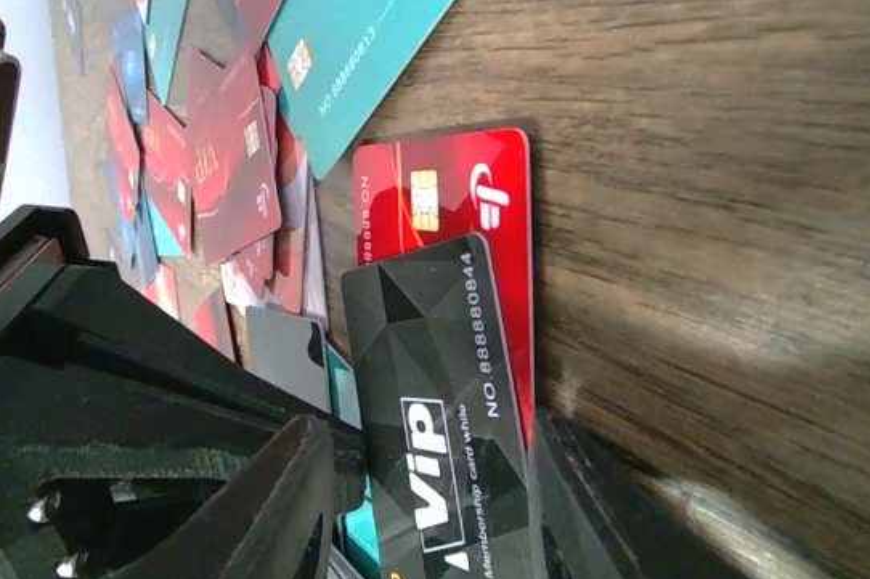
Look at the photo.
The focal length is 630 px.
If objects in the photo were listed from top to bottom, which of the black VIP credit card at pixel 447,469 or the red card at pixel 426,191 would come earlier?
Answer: the red card
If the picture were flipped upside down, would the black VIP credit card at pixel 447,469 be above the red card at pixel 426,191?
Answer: yes
